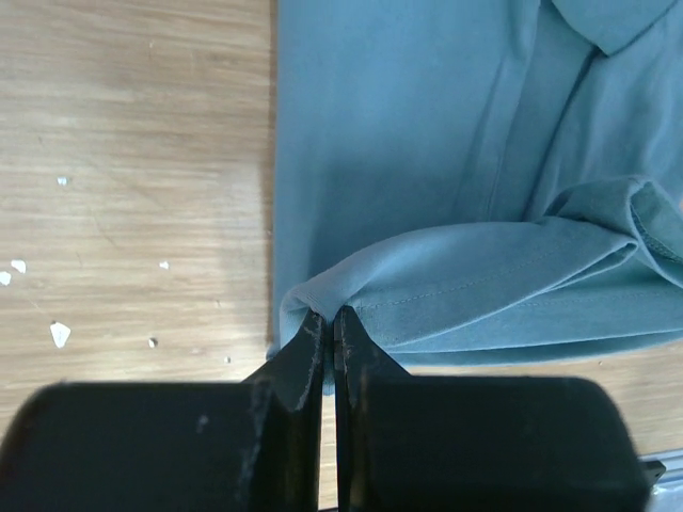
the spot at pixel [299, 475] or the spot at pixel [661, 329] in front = the spot at pixel [299, 475]
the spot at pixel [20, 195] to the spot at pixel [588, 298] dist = 26 cm
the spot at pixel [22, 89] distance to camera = 16 cm
